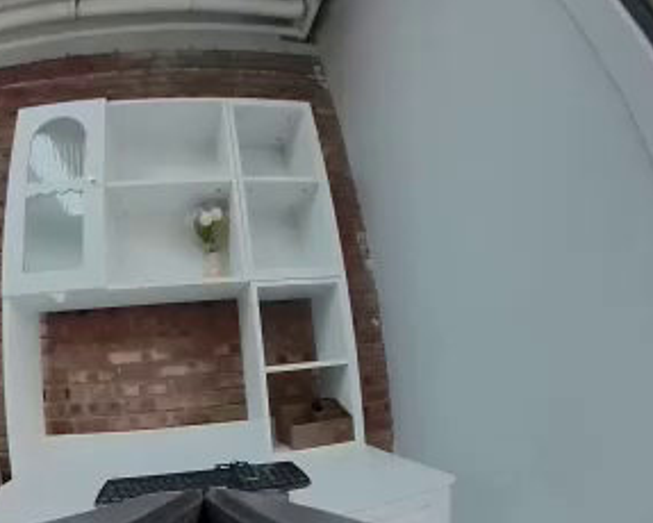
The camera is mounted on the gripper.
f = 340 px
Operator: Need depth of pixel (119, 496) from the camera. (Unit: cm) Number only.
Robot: 48.3
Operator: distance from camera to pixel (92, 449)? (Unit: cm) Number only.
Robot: 75.4
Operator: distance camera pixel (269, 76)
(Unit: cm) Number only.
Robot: 165.7
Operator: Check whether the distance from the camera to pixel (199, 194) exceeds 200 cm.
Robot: no
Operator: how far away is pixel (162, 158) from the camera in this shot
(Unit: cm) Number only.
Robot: 120.3
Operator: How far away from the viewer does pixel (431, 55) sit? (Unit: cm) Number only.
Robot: 112.2
